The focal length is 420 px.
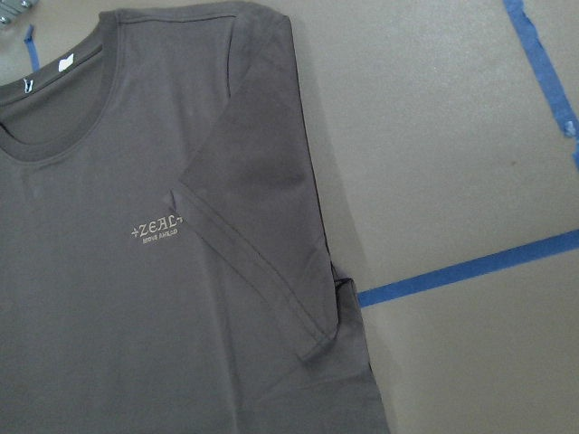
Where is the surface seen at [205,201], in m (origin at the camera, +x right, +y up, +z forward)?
(-0.066, 0.011, 0.326)

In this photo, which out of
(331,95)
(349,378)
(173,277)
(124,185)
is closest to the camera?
(349,378)

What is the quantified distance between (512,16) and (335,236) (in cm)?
17.5

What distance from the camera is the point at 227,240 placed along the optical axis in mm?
315

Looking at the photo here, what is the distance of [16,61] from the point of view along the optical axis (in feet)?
1.42

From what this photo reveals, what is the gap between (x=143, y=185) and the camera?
0.35m

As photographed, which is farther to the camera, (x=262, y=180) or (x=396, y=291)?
(x=262, y=180)

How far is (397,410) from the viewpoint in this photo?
0.26 m

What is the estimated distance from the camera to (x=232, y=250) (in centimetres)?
31.2

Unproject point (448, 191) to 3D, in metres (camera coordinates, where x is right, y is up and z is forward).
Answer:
(0.098, 0.015, 0.260)

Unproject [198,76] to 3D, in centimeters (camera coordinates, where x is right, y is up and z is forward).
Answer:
(-7.5, 11.4, 34.1)

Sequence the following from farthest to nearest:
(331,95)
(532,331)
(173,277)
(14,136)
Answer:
(14,136) > (173,277) > (331,95) > (532,331)

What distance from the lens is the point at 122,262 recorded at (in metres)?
0.35

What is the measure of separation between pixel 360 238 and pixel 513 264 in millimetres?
91

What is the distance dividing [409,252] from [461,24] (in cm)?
14.9

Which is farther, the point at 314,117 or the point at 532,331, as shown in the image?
the point at 314,117

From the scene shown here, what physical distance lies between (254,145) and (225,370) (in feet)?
0.55

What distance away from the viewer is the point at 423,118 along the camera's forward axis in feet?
0.89

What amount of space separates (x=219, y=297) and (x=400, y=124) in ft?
0.59

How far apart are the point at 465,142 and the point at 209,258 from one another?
19.7cm

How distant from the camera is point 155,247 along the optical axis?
341mm

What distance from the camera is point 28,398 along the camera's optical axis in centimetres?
38.0
